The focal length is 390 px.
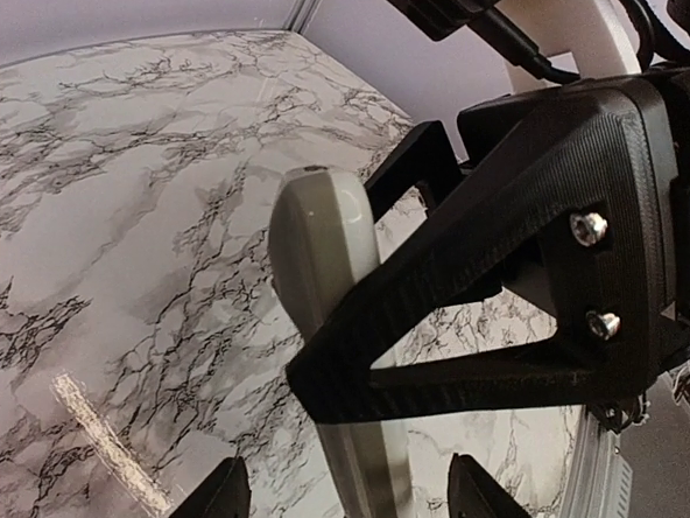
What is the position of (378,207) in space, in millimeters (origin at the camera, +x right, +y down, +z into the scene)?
(11, -16, 124)

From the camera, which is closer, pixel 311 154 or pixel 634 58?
pixel 634 58

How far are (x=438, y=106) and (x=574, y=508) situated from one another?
615mm

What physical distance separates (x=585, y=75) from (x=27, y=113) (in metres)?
0.408

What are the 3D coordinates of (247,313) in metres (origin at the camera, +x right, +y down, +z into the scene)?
(-0.066, 0.037, 0.260)

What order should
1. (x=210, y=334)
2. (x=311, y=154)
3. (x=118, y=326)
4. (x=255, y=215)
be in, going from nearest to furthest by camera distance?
(x=118, y=326), (x=210, y=334), (x=255, y=215), (x=311, y=154)

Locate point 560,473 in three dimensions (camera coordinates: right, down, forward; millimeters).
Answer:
(203, 199, 294)

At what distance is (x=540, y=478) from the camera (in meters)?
0.280

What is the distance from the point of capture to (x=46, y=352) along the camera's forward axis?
0.578 feet

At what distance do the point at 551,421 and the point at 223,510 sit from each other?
364 mm

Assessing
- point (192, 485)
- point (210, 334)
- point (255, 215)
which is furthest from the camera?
point (255, 215)

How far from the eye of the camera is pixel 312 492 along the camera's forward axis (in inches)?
7.97

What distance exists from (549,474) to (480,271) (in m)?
0.337

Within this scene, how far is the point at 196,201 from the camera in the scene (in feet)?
0.981

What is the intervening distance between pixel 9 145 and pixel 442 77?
2.021ft

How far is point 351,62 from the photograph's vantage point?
27.04 inches

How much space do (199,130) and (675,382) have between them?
2.849 ft

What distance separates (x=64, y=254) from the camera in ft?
0.711

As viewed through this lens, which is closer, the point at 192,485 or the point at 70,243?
the point at 192,485

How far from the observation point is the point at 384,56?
2.124 ft

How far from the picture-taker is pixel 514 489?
0.863ft

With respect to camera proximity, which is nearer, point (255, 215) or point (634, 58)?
point (634, 58)

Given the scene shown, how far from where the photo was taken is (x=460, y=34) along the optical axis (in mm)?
559
